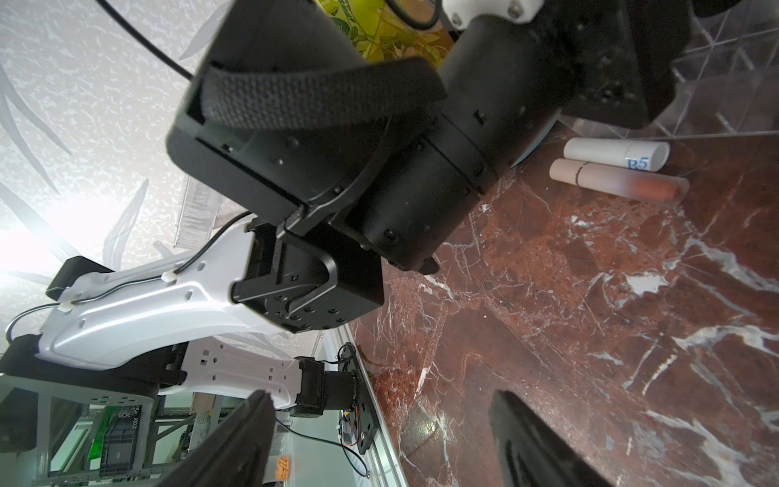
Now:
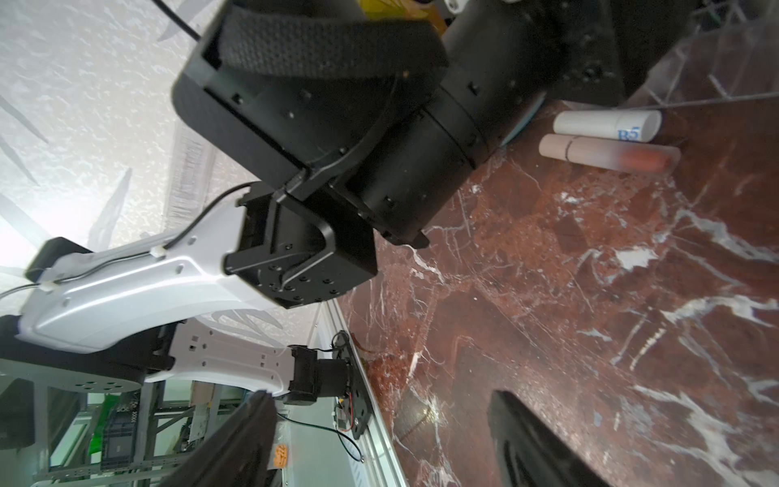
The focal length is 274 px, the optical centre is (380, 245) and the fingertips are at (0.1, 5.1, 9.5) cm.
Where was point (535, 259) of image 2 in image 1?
[545, 279]
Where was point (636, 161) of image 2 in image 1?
[646, 189]
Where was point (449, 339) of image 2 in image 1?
[458, 356]
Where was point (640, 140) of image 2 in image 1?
[649, 169]
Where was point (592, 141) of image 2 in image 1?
[602, 168]
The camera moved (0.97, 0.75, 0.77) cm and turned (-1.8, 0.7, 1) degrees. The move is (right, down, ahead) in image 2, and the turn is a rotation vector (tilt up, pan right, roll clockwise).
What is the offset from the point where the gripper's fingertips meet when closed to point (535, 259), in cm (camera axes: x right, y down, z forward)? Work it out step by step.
In image 1: (545, 279)
Lens distortion: small
Corrected for the turn = (545, 279) rotated by (1.8, -0.7, -1) degrees = (540, 267)
Shift in y = 267 - 259 = 8 px, too small to triangulate
Depth ≈ 25.0 cm
Right of the camera = (x - centre x) · depth / focal length = (535 - 380) · 25.0 / 274 = 14.1 cm
Down from the camera = (y - centre y) · depth / focal length = (259 - 245) · 25.0 / 274 = 1.3 cm
Offset = (right, down, depth) - fingertips = (14.1, 1.3, 25.0) - (0.1, 5.1, 9.5) = (14.0, -3.8, 15.5) cm
Between the fingers? no
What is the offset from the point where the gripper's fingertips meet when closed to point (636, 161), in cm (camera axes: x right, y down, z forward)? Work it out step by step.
In image 1: (646, 189)
Lens distortion: small, but non-square pixels can throw off triangulation
Depth ≈ 18.4 cm
Right of the camera ≈ 17.3 cm
Down from the camera ≈ -5.3 cm
Offset = (right, down, depth) - fingertips = (17.3, -5.3, 18.4) - (0.1, 5.1, 9.5) = (17.2, -10.4, 8.9) cm
Between the fingers? no
